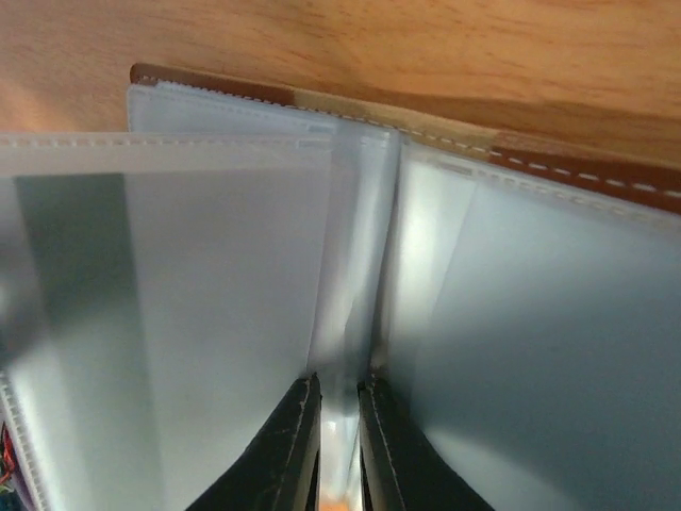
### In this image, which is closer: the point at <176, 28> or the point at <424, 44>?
The point at <424, 44>.

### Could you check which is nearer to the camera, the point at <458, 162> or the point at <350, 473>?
Pretty sure it's the point at <458, 162>.

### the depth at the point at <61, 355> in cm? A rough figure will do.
Depth: 7cm.

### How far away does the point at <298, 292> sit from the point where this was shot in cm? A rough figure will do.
Around 8cm.

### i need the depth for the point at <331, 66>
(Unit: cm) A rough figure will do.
Estimated at 8cm.

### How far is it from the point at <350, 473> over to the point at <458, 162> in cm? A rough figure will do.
The distance is about 8cm.

